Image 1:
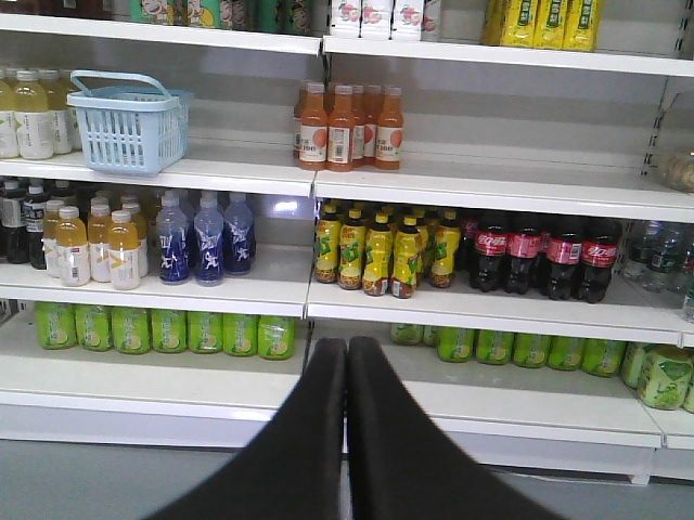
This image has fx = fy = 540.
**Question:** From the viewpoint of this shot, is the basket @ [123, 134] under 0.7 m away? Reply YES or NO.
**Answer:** NO

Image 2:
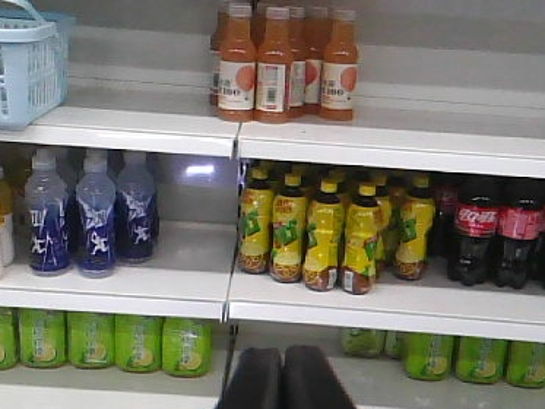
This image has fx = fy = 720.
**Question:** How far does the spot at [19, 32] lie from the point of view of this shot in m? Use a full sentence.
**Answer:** Measured from the camera, the spot at [19, 32] is 1.07 m away.

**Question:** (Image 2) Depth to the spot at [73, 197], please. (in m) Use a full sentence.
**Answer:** The z-distance from the camera to the spot at [73, 197] is 1.18 m.

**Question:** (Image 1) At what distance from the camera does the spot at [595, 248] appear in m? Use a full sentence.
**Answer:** The estimated depth of the spot at [595, 248] from the camera is 1.32 m.

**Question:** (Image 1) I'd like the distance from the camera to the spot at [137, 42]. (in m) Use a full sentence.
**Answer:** Relative to the camera, the spot at [137, 42] sits at a depth of 1.40 m.

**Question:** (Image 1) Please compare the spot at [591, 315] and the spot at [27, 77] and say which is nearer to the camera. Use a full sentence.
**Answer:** From the camera's viewpoint, the closer of the spot at [591, 315] and the spot at [27, 77] is the spot at [27, 77].

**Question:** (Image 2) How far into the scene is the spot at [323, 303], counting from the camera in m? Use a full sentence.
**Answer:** The camera sees the spot at [323, 303] at a depth of 1.16 m.

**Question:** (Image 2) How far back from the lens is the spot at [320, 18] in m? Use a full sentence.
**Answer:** The spot at [320, 18] appears at a camera distance of 1.34 m.

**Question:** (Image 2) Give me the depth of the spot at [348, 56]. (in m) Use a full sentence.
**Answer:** The camera sees the spot at [348, 56] at a depth of 1.31 m.

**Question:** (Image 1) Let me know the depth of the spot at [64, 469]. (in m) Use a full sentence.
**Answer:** Measured from the camera, the spot at [64, 469] is 1.28 m away.

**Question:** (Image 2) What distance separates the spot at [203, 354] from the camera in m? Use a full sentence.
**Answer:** From where the picture was taken, the spot at [203, 354] is about 1.31 m away.

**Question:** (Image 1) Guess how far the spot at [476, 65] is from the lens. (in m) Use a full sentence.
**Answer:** Relative to the camera, the spot at [476, 65] sits at a depth of 1.41 m.

